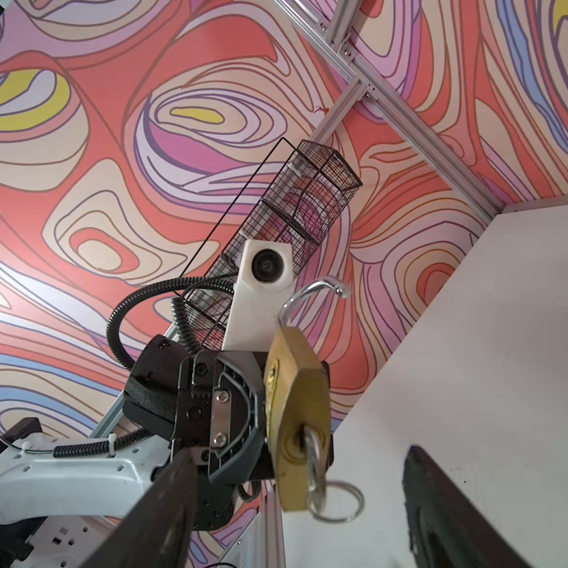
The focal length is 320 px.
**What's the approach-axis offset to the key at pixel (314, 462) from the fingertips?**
0.013 m.

